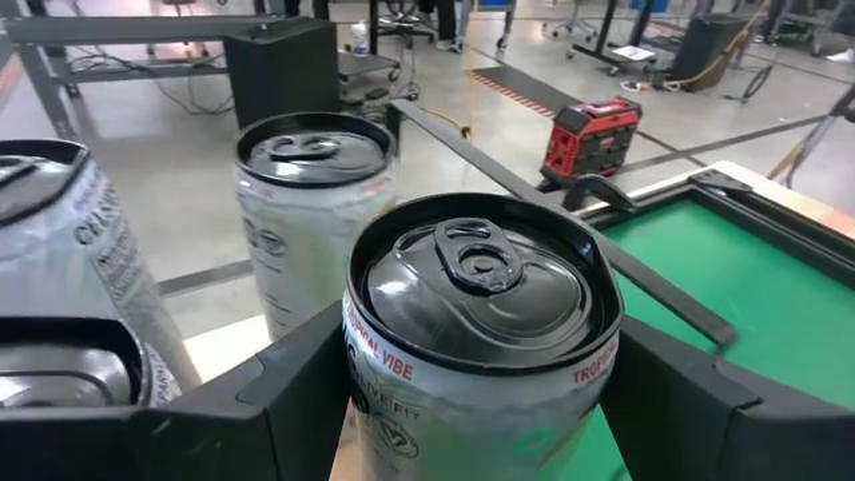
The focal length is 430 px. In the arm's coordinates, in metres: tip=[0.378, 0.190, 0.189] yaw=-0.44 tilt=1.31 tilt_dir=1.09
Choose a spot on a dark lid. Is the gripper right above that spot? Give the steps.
Dark lid: pixel (315, 148)
Going straight down, the gripper lands at: (471, 320)
Error right in the image ≈ -0.051 m
Error up in the image ≈ 0.060 m
Image right, in the arm's axes = (cos(yaw), sin(yaw)) = (cos(-0.44), sin(-0.44)) = (0.905, -0.426)
Image up, in the arm's axes = (-sin(yaw), cos(yaw)) = (0.426, 0.905)
Move = error right × image right + error up × image up = -0.051 × (0.905, -0.426) + 0.060 × (0.426, 0.905) = (-0.021, 0.076) m
Target = tip + move = (0.378, 0.190) + (-0.021, 0.076) = (0.357, 0.266) m
Length of the move = √((-0.021)² + 0.076²) = 0.079 m
Lined up (within 0.02 m)? 0.079 ≥ 0.02, so no
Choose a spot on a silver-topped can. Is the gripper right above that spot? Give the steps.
Silver-topped can: pixel (72, 261)
Going straight down, the gripper lands at: (471, 320)
Error right in the image ≈ -0.106 m
Error up in the image ≈ 0.012 m
Image right, in the arm's axes = (cos(yaw), sin(yaw)) = (cos(-0.44), sin(-0.44)) = (0.905, -0.426)
Image up, in the arm's axes = (-sin(yaw), cos(yaw)) = (0.426, 0.905)
Move = error right × image right + error up × image up = -0.106 × (0.905, -0.426) + 0.012 × (0.426, 0.905) = (-0.091, 0.056) m
Target = tip + move = (0.378, 0.190) + (-0.091, 0.056) = (0.287, 0.246) m
Length of the move = √((-0.091)² + 0.056²) = 0.107 m
Lined up (within 0.02 m)? 0.107 ≥ 0.02, so no
